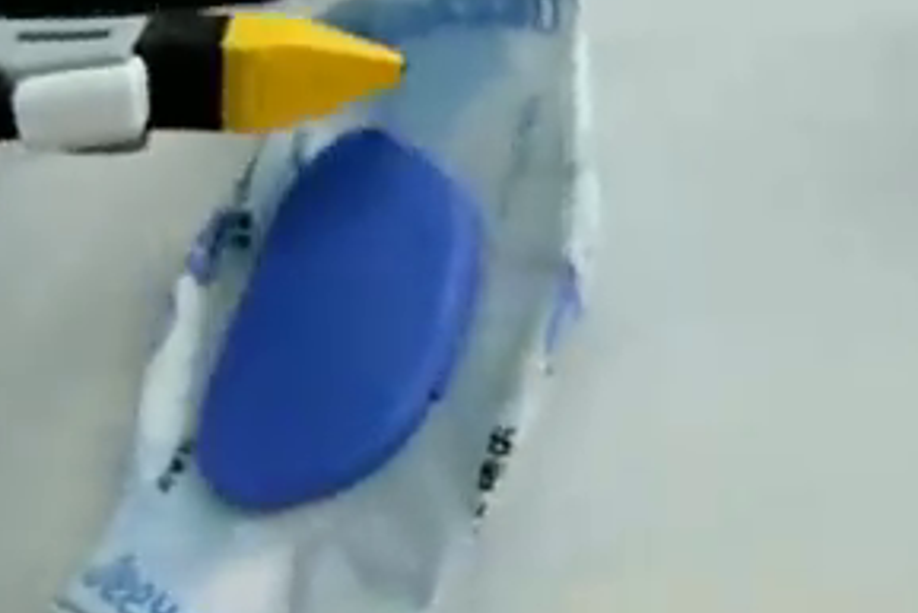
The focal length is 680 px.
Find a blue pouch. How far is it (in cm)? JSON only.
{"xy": [347, 328], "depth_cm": 16.1}
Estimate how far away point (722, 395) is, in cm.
12.0
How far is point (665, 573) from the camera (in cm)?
11.3
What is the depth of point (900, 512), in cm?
9.2
